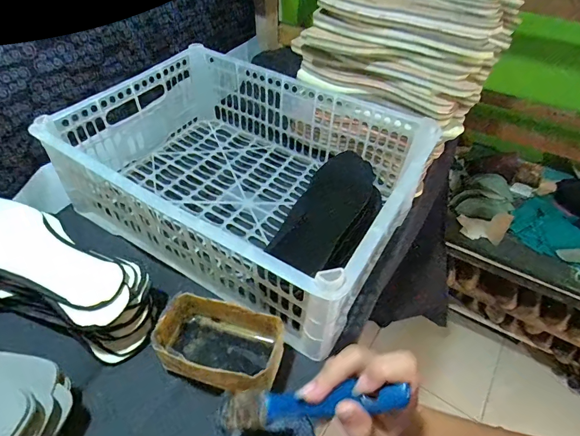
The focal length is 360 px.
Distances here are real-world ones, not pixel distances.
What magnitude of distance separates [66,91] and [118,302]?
0.484 metres

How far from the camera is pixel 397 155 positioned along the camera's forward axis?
0.534 metres

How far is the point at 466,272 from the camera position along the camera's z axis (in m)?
0.967

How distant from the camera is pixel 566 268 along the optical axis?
812 mm

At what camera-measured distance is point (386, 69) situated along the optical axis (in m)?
0.507

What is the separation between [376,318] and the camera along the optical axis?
1323 millimetres

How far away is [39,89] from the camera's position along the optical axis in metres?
0.620

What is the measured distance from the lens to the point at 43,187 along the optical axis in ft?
2.199

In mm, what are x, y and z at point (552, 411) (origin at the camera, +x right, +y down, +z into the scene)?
(867, 641, 1199)

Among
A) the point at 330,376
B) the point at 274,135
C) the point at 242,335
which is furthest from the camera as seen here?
the point at 274,135

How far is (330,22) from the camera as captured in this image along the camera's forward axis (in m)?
0.511

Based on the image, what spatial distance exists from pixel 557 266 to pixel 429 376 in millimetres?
659

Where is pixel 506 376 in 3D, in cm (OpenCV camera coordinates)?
(76.7, 56.2, 128.7)

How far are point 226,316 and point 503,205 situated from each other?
80.0cm

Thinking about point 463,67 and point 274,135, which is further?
point 274,135

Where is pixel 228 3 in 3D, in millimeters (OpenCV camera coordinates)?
(-158, -548, 926)

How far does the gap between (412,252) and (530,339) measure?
50.2 centimetres

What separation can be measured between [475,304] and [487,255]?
336 millimetres

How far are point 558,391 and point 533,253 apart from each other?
716 mm

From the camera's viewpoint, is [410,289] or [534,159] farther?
[410,289]

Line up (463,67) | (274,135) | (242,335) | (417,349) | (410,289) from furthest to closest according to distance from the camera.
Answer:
(417,349), (410,289), (274,135), (463,67), (242,335)

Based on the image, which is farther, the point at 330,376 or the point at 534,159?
the point at 534,159

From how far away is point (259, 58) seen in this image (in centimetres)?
102.1
